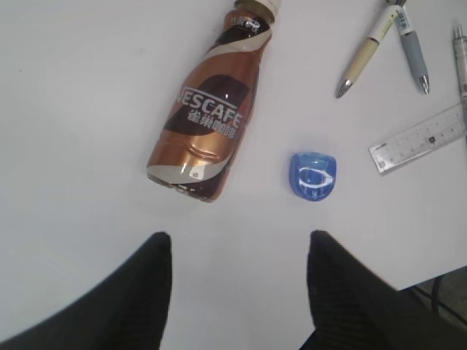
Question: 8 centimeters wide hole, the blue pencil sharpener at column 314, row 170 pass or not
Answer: yes

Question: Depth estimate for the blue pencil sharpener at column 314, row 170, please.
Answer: approximately 29.4 centimeters

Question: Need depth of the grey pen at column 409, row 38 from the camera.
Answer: approximately 31.3 centimeters

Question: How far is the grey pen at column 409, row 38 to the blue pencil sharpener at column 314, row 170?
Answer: approximately 14.4 centimeters

